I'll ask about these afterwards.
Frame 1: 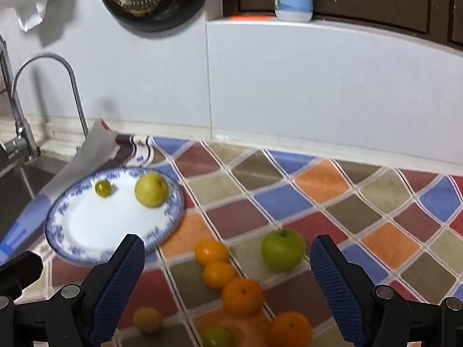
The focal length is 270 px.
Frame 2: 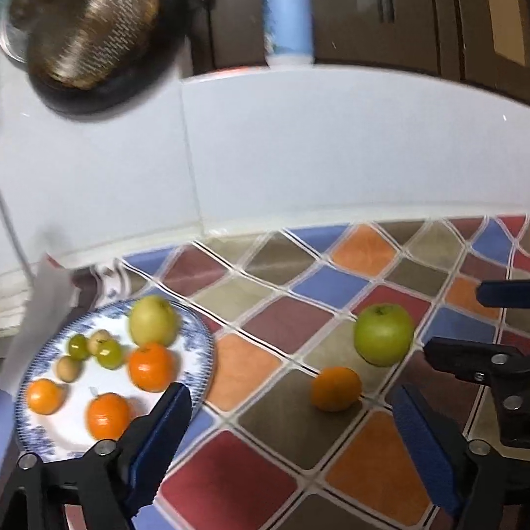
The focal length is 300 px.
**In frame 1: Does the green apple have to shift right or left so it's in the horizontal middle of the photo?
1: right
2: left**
1

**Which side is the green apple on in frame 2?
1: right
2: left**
1

